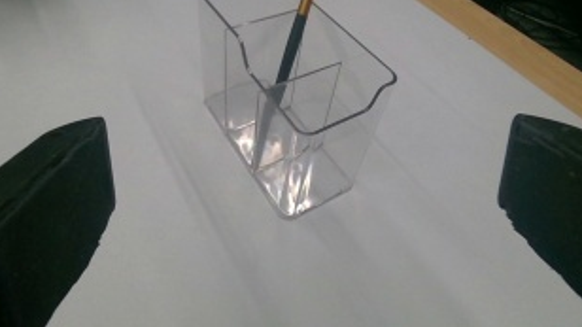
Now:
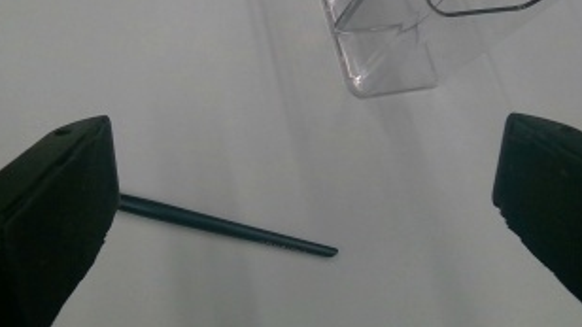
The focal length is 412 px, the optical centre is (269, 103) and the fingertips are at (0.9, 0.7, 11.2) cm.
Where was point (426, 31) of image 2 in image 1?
[328, 144]
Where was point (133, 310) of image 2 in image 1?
out of view
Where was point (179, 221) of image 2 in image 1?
out of view
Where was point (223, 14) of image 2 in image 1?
[155, 189]
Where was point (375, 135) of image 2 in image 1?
[315, 247]
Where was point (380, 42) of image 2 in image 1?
[292, 167]
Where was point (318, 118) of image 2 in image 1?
[261, 250]
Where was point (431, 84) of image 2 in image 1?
[346, 187]
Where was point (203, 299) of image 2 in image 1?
out of view
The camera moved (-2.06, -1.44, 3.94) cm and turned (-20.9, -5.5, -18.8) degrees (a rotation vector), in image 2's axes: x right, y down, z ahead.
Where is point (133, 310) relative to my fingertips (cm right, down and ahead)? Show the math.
In image 1: out of view, so can't triangulate
Estimated depth ≈ 17.7 cm
Right of the camera = (x - centre x) · depth / focal length = (133 - 269) · 17.7 / 412 = -5.8 cm
Down from the camera = (y - centre y) · depth / focal length = (310 - 103) · 17.7 / 412 = 8.9 cm
Offset = (right, down, depth) - fingertips = (-5.8, 8.9, 17.7) - (0.9, 0.7, 11.2) = (-6.7, 8.2, 6.5) cm
Would the fingertips close on that exact spot? no
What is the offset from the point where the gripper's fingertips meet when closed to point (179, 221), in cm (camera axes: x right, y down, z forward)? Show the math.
In image 1: out of view, so can't triangulate
Estimated depth ≈ 19.0 cm
Right of the camera = (x - centre x) · depth / focal length = (179 - 269) · 19.0 / 412 = -4.2 cm
Down from the camera = (y - centre y) · depth / focal length = (221 - 103) · 19.0 / 412 = 5.4 cm
Offset = (right, down, depth) - fingertips = (-4.2, 5.4, 19.0) - (0.9, 0.7, 11.2) = (-5.1, 4.7, 7.8) cm
Would the fingertips close on that exact spot? no
